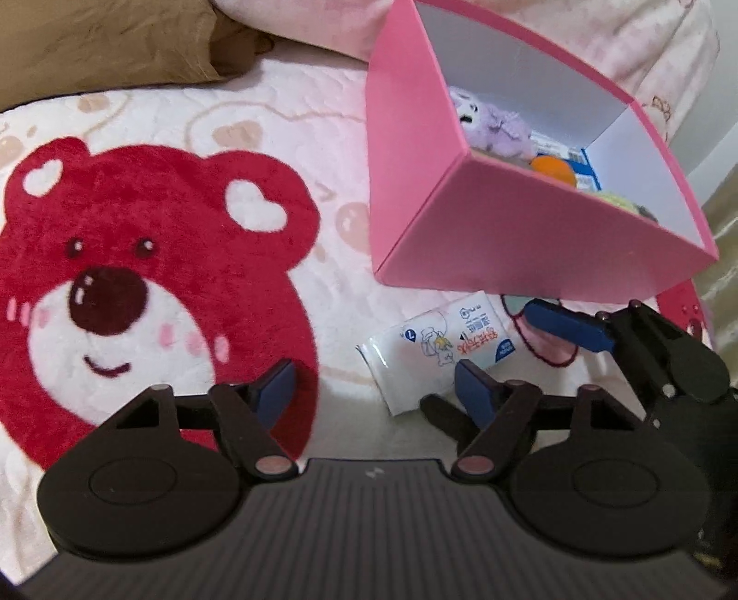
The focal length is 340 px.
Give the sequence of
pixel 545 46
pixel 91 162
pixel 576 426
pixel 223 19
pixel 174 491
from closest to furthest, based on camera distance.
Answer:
pixel 174 491 → pixel 576 426 → pixel 91 162 → pixel 223 19 → pixel 545 46

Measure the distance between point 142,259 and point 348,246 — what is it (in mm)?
120

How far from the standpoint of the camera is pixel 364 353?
6.59 inches

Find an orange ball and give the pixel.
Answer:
[554,169]

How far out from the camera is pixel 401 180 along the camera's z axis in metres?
0.161

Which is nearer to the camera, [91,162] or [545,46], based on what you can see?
[91,162]

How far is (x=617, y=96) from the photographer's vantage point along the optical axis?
0.852 ft

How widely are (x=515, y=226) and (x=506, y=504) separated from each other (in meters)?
0.120

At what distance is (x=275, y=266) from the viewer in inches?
7.17

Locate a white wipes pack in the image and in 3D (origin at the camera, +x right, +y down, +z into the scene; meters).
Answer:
(434, 348), at (0.032, 0.032, 0.172)

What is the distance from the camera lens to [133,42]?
16.2 centimetres

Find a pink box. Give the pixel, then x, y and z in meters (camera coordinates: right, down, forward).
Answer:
[507, 230], at (0.061, -0.025, 0.146)

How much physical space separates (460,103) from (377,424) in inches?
9.29

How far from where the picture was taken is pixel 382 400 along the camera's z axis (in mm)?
168

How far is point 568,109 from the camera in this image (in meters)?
0.292

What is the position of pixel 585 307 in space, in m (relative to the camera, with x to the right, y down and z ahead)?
(0.176, 0.018, 0.245)

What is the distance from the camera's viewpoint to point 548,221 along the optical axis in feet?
0.451

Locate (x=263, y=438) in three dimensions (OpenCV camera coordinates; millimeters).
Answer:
(-25, 35, 70)

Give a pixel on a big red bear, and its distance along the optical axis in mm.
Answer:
(137, 276), 152 mm

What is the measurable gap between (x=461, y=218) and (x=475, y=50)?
21.3cm

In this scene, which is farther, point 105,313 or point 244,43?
point 244,43

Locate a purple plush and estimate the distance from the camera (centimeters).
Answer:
[495, 123], 24.1 centimeters
